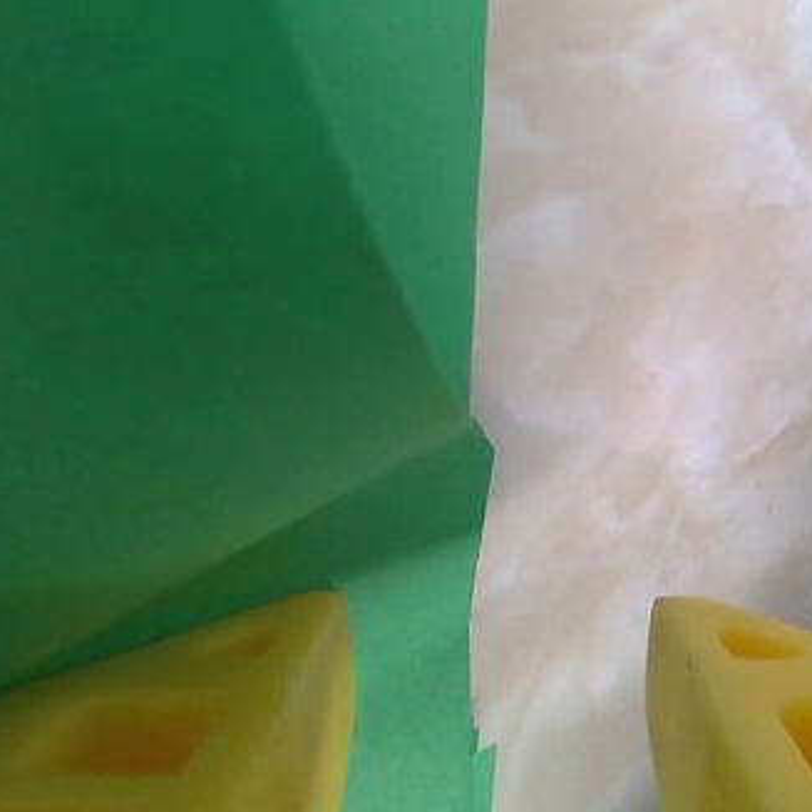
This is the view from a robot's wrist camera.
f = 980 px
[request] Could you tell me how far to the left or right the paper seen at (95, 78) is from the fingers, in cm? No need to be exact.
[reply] Should be 3 centimeters to the left.
